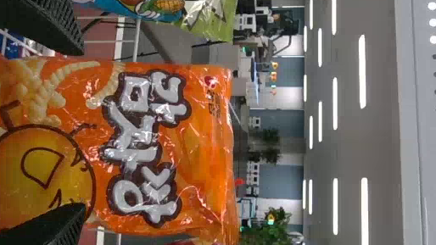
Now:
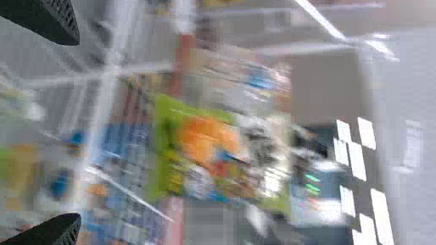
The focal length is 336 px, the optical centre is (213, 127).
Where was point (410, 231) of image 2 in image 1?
[420, 72]
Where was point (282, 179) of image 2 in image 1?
out of view
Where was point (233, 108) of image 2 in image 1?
out of view
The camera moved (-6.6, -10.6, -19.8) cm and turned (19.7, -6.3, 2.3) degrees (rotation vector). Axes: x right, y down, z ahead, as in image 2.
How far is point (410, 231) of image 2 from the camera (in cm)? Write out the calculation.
In image 1: (420, 72)
Lens distortion: small
With the camera's turn undone = (420, 72) rotated by (-19.7, 6.3, -2.3) degrees = (474, 179)
Parallax in x = 474 - 410 = 64 px
Pixels from centre = 474 - 213 = 261 px
Depth = (focal length · move right - pixels from centre · move ahead) / parallax = (336 · (-6.6) - 261 · (-19.8)) / 64 = (-2217.6 - (-5167.8)) / 64 = 2950.2 / 64 = 46.1 cm
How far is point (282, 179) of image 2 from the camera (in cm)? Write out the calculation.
In image 1: out of view, so can't triangulate
Depth ≈ 55.8 cm
